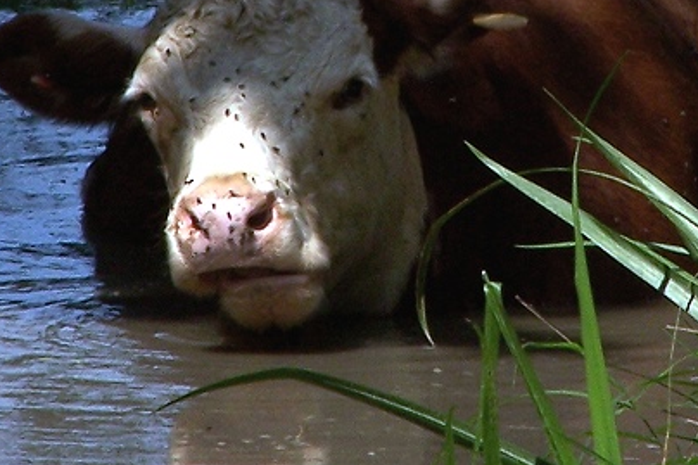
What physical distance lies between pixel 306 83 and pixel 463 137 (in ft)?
4.40

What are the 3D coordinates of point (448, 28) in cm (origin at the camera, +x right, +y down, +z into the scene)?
(30, -62, 1451)

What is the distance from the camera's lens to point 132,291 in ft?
48.7

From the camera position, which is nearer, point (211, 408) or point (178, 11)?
point (211, 408)

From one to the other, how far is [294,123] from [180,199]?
0.72 meters

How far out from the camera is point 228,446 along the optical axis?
11372 millimetres

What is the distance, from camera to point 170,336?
1372 centimetres

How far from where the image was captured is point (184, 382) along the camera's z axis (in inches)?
497

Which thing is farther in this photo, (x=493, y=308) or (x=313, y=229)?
(x=313, y=229)

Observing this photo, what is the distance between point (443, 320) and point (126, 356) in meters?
1.58

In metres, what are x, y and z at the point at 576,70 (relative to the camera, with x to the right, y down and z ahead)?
(0.73, -0.52, 15.30)

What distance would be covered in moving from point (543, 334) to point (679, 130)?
184cm

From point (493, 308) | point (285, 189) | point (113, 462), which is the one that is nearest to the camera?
point (493, 308)

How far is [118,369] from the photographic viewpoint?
507 inches

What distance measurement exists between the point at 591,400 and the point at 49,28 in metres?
7.60

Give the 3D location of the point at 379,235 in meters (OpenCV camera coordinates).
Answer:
(0.09, 0.01, 14.52)

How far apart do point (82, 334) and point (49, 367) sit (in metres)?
0.82

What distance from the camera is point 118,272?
50.2 feet

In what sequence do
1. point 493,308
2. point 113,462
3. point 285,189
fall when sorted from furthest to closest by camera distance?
point 285,189
point 113,462
point 493,308

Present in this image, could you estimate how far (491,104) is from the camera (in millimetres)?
14879

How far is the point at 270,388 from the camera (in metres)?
12.5

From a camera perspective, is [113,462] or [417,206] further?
[417,206]

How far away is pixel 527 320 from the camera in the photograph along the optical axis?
14.5 metres
